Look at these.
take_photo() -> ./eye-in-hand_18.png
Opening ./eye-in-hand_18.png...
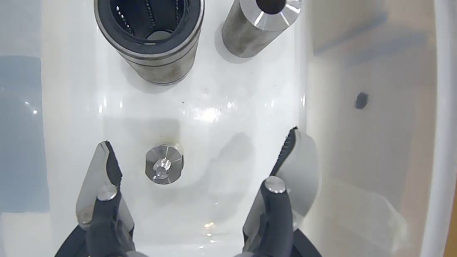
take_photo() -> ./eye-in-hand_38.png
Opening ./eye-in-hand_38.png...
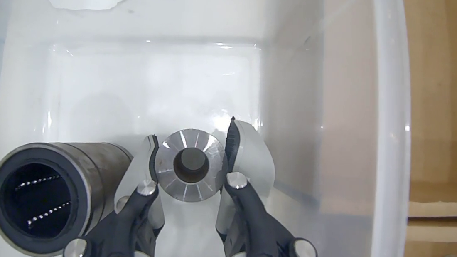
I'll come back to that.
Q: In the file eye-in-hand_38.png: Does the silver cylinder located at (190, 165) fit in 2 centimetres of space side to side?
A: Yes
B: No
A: B
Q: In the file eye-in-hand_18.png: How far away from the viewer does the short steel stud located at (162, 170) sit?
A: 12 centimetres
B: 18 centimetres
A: A
